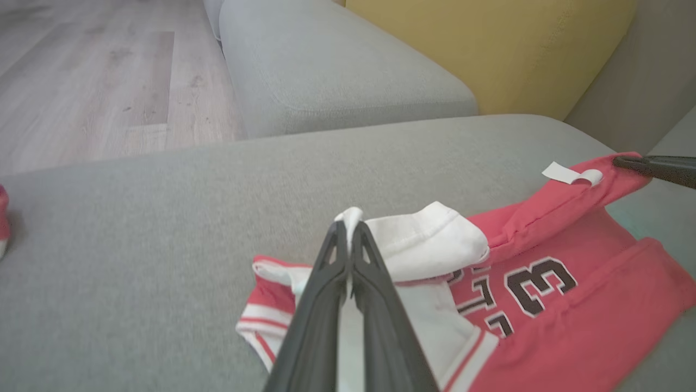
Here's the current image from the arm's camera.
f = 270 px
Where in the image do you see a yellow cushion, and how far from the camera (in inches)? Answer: [489, 48], 27.1 in
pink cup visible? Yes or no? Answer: No
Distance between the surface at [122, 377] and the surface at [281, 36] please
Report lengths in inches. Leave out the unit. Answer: 31.8
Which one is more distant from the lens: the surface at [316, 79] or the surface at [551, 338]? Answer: surface at [316, 79]
